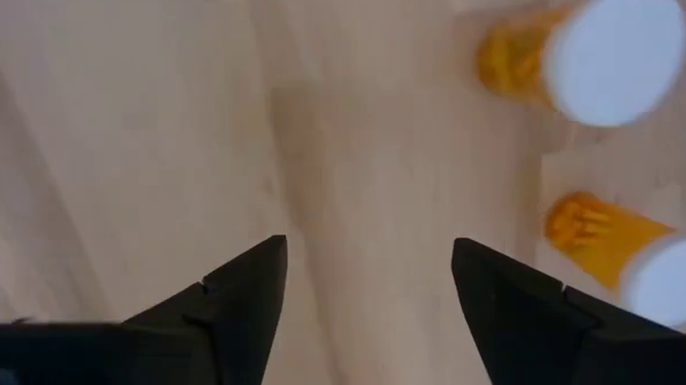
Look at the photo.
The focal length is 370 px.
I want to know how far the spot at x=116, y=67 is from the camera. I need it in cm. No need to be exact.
16

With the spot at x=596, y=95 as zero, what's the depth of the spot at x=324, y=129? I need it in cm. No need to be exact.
6

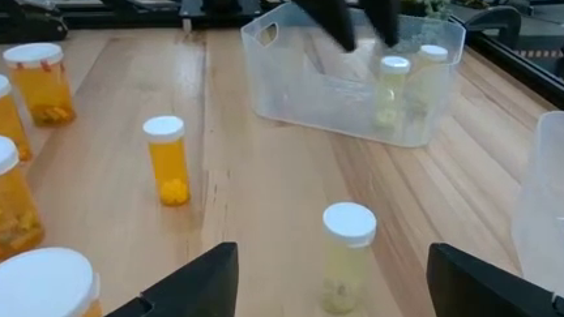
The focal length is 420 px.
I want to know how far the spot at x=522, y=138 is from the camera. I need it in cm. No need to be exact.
42

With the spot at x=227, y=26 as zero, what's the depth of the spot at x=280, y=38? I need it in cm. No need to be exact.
-21

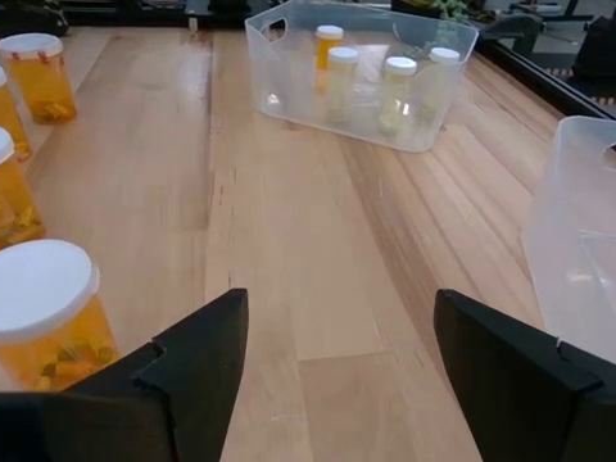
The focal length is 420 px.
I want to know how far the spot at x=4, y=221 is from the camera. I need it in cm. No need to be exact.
25

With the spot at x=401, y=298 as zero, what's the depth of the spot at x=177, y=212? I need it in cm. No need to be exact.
5

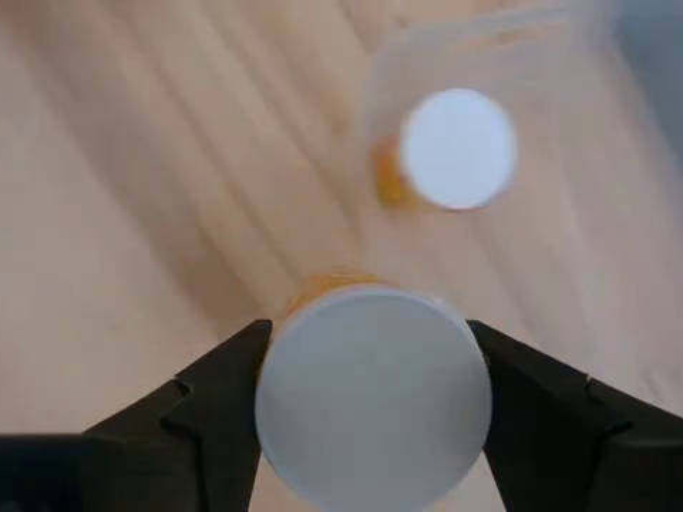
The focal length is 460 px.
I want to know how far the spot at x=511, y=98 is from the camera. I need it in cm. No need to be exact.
27

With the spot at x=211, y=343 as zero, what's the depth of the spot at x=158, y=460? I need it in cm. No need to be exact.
-19

